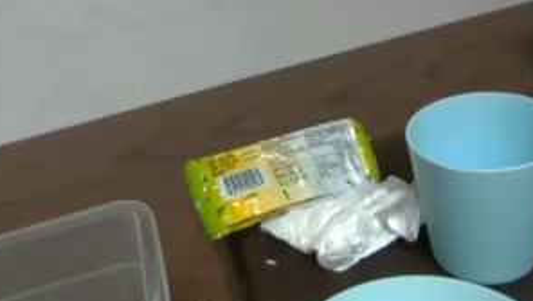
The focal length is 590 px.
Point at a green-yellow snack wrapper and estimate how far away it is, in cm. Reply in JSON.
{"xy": [251, 181], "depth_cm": 38.0}
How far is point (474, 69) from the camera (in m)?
0.54
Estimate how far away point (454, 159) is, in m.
0.32
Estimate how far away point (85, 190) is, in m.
0.49
